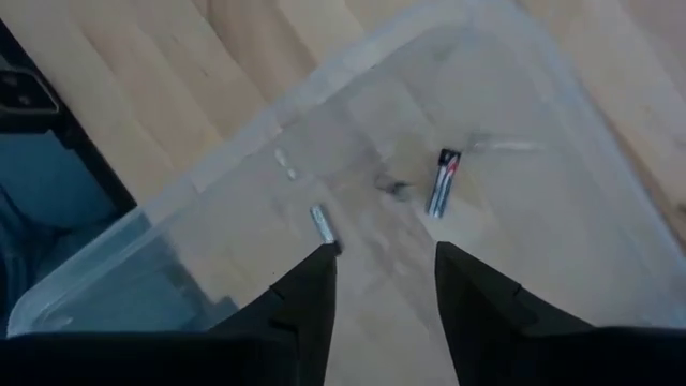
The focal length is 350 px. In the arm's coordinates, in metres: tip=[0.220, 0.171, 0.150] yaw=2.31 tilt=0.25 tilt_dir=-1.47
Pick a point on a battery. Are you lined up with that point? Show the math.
Battery: at (448, 159)
Going straight down, the gripper lands at: (402, 177)
Error right in the image ≈ 0.032 m
Error up in the image ≈ 0.016 m
Image right, in the arm's axes = (cos(yaw), sin(yaw)) = (cos(2.31), sin(2.31)) = (-0.674, 0.739)
Image up, in the arm's axes = (-sin(yaw), cos(yaw)) = (-0.739, -0.674)
Move = error right × image right + error up × image up = 0.032 × (-0.674, 0.739) + 0.016 × (-0.739, -0.674) = (-0.033, 0.013) m
Goal = tip + move = (0.220, 0.171) + (-0.033, 0.013) = (0.187, 0.184) m
Length of the move = √((-0.033)² + 0.013²) = 0.035 m
Lined up (within 0.02 m)? 0.035 ≥ 0.02, so no
